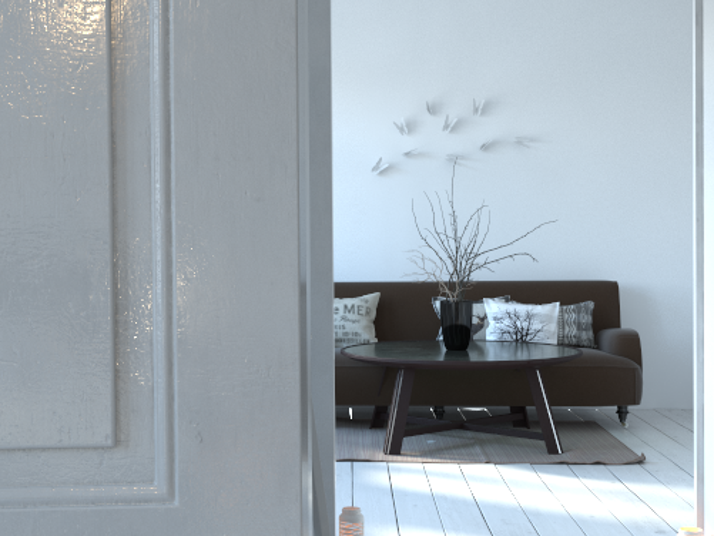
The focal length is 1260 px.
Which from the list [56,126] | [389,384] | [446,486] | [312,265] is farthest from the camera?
[389,384]

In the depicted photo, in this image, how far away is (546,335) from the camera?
774 cm

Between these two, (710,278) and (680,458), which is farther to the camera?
(680,458)

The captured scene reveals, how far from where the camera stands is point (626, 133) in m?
8.31

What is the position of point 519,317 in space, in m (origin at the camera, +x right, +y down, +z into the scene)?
(0.97, 0.30, 7.77)

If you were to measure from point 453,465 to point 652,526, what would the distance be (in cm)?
143

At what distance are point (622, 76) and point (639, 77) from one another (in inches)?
4.2

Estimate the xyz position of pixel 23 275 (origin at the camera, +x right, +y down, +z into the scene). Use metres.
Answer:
(-0.32, 0.01, 1.19)

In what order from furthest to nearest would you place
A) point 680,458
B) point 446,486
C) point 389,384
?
point 389,384 > point 680,458 > point 446,486

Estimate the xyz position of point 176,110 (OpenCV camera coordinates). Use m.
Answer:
(-0.17, -0.15, 1.21)

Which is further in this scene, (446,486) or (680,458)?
(680,458)

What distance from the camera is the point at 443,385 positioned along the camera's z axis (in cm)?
735

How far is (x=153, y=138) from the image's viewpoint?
1212 mm

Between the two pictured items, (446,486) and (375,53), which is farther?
(375,53)

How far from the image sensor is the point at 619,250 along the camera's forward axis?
27.3 ft

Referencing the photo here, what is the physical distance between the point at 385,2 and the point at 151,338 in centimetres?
730

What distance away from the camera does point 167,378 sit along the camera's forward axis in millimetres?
1217

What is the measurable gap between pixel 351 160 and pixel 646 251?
197 centimetres

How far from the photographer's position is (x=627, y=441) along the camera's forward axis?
7.08m

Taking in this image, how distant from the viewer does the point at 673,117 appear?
327 inches

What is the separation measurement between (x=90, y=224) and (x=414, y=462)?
5.31 meters

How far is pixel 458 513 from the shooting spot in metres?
5.22

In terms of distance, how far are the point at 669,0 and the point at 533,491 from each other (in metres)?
3.92
